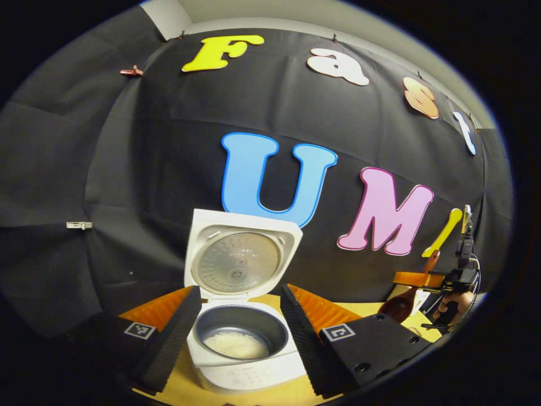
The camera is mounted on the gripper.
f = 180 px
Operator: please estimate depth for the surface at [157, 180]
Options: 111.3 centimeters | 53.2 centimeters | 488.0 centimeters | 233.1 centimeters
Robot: 53.2 centimeters
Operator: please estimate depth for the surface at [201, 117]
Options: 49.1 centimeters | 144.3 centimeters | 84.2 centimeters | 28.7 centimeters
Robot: 49.1 centimeters
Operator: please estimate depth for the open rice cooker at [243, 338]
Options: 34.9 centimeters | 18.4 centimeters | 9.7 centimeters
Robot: 34.9 centimeters
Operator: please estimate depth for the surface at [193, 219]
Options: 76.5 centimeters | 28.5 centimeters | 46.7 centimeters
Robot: 28.5 centimeters
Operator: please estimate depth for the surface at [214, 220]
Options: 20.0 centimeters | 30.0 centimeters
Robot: 30.0 centimeters
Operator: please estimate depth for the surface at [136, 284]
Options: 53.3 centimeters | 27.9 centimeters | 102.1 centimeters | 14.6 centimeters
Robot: 53.3 centimeters
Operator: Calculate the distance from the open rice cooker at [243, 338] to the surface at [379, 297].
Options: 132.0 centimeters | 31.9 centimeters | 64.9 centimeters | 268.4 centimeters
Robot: 64.9 centimeters
